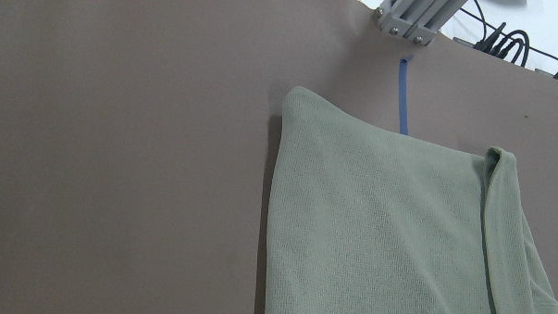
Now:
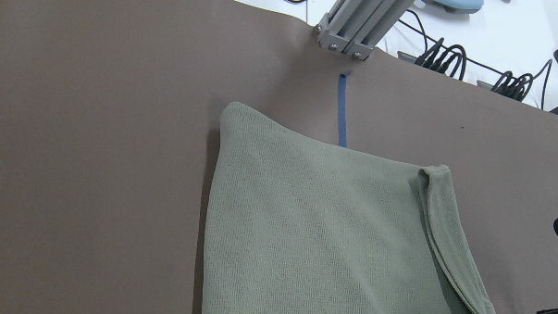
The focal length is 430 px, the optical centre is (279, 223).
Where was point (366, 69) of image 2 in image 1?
[428, 55]
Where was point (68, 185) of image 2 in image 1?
[136, 170]
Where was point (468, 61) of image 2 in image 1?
[529, 48]
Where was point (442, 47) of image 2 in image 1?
[501, 34]
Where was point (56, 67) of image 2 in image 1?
[122, 49]
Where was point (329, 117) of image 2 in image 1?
[391, 103]
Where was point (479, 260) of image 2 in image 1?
[544, 256]
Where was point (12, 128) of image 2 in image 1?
[81, 111]
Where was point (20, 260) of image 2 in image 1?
[91, 244]
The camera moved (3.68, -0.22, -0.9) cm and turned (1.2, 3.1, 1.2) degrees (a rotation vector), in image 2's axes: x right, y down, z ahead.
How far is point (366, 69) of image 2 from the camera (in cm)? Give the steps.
In image 1: (428, 55)
Lens distortion: small
Corrected for the turn = (428, 55) rotated by (-1.2, -3.1, -1.2) degrees = (398, 65)
Disparity in x = 398 − 366 = 32 px
Pixels from centre = 398 − 279 = 119 px
Depth = (focal length × move right − pixels from centre × move ahead) / disparity = (430 × 3.68 − 119 × (-0.9)) / 32 = (1582.4 − (-107.1)) / 32 = 1689.5 / 32 = 52.8 cm
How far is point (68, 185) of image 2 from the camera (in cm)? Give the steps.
In image 1: (136, 170)
Lens distortion: small
Corrected for the turn = (136, 170) rotated by (-1.2, -3.1, -1.2) degrees = (109, 181)
Disparity in x = 109 − 68 = 41 px
Pixels from centre = 109 − 279 = -170 px
Depth = (focal length × move right − pixels from centre × move ahead) / disparity = (430 × 3.68 − (-170) × (-0.9)) / 41 = (1582.4 − 153) / 41 = 1429.4 / 41 = 34.9 cm
